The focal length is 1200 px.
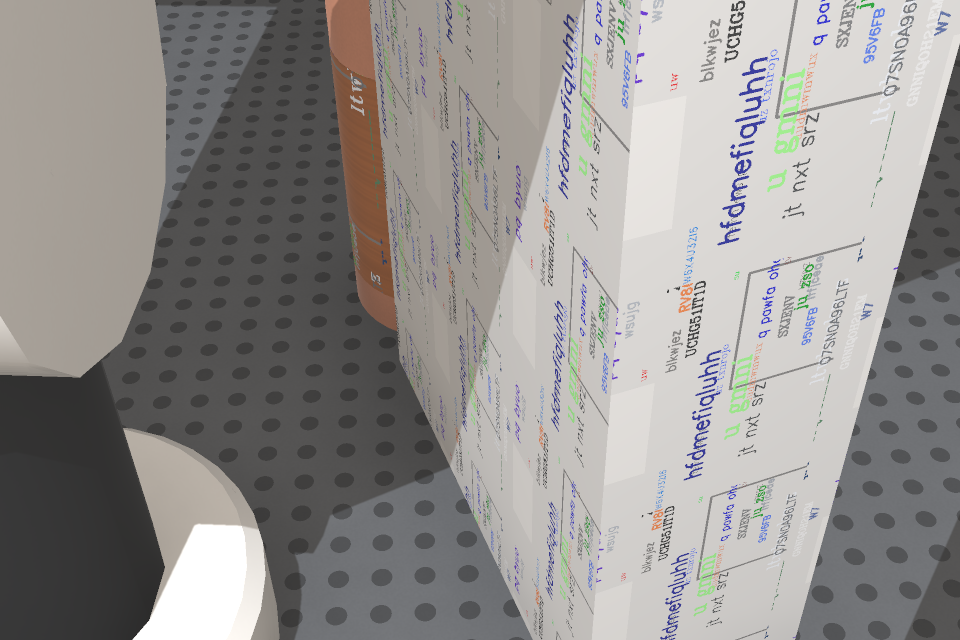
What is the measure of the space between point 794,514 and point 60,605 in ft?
0.521

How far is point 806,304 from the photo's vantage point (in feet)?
0.713

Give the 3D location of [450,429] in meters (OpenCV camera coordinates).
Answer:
(-0.009, 0.032, 0.350)

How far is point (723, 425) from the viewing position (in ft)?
0.760

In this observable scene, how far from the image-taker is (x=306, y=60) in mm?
550

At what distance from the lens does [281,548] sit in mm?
343

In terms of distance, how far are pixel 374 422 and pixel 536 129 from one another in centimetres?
18.2

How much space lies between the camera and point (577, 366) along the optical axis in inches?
8.94

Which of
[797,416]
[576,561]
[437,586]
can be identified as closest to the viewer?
[797,416]

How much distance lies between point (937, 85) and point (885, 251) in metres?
0.034

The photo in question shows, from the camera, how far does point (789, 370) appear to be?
228mm

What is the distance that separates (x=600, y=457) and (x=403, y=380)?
172mm

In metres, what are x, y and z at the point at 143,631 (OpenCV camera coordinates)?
(-0.079, 0.073, 0.282)

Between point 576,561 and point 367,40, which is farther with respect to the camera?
point 367,40

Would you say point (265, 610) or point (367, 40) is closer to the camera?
point (265, 610)

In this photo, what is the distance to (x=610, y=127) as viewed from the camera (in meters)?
0.184

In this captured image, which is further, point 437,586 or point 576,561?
point 437,586

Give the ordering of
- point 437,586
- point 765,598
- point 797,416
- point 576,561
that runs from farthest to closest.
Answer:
point 437,586 > point 765,598 > point 576,561 > point 797,416

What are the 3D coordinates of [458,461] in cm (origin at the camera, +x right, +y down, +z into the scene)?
(-0.6, 4.1, 35.0)

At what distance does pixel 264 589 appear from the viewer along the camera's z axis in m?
0.296

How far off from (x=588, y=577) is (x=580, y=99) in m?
0.110

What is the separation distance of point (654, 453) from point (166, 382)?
0.214m

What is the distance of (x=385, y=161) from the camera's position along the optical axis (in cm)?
34.2
